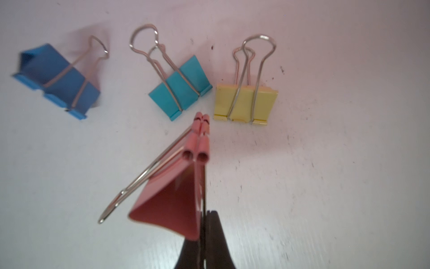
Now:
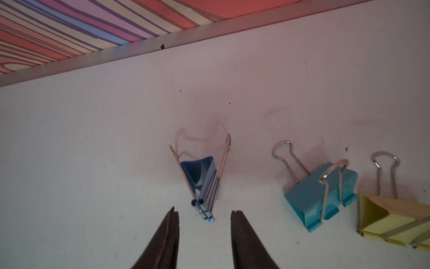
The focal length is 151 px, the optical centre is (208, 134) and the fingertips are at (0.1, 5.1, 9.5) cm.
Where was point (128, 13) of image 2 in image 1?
out of view
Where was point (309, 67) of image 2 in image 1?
out of view
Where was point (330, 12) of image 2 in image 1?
out of view
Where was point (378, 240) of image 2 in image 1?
[225, 120]
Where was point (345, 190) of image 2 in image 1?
[200, 81]
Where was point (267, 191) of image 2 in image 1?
[141, 94]
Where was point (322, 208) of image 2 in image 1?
[178, 98]
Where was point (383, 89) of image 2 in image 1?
out of view
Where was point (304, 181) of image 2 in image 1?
[169, 78]
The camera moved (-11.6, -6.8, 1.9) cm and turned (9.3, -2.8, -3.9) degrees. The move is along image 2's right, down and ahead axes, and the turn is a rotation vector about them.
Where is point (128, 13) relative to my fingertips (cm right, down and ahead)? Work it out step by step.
Match in image 1: out of view, so can't triangulate
Depth by eye ≈ 18.7 cm
Right of the camera ≈ -9.9 cm
Down from the camera ≈ -14.0 cm
Offset = (right, down, depth) − fingertips = (-9.9, -14.0, 18.7) − (0.1, 5.1, 9.5) = (-10.0, -19.1, 9.2) cm
Is that point where the fingertips would close? no
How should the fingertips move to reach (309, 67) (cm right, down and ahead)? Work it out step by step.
Match in image 1: out of view, so can't triangulate
Depth by eye ≈ 16.4 cm
Right of the camera ≈ 11.0 cm
Down from the camera ≈ -6.8 cm
Offset = (right, down, depth) − fingertips = (11.0, -6.8, 16.4) − (0.1, 5.1, 9.5) = (10.9, -11.9, 6.9) cm
Is that point where the fingertips would close? no
